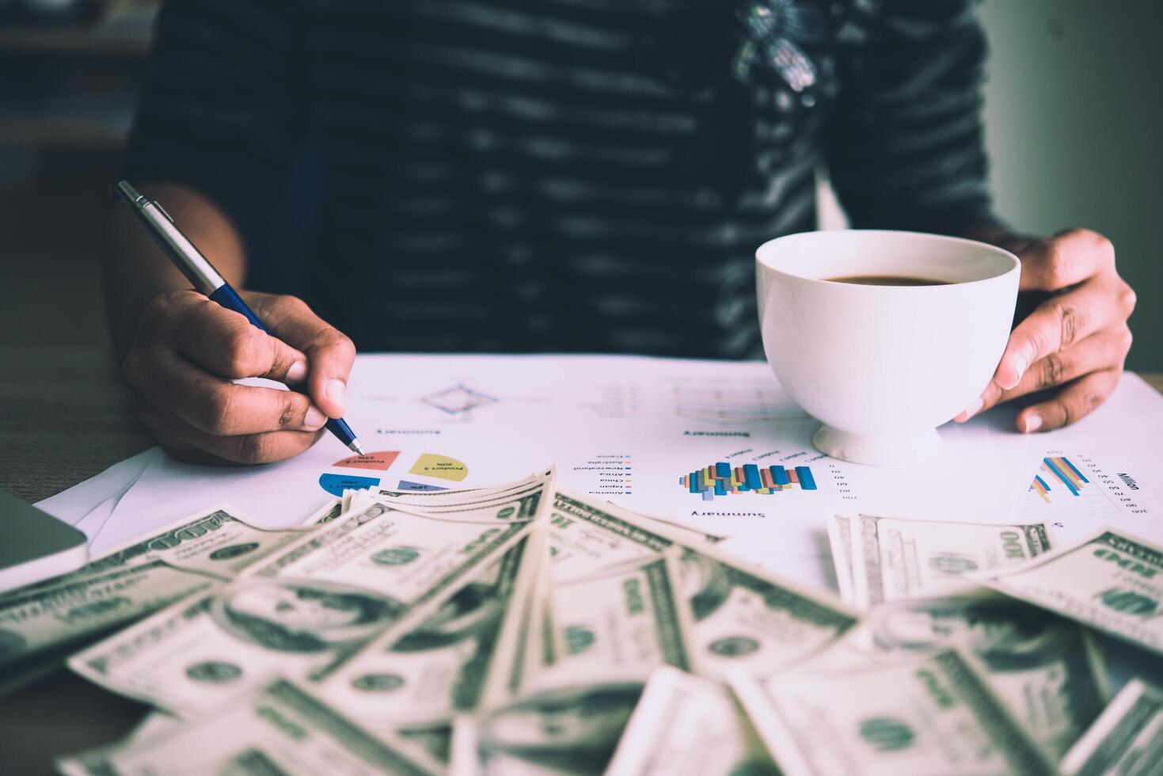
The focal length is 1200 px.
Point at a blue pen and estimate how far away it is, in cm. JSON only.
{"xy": [208, 280], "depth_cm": 46.0}
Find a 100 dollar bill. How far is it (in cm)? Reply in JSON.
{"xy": [306, 605], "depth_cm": 34.8}
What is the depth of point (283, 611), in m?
0.345
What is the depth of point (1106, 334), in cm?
50.5
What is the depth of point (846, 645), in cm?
33.3
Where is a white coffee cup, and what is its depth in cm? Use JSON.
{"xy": [884, 334], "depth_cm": 41.3}
